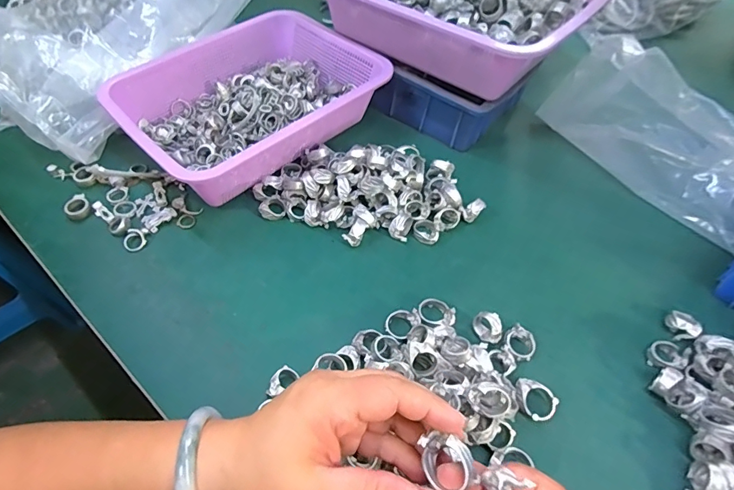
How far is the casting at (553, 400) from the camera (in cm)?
34.0
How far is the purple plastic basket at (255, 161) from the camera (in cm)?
53.1
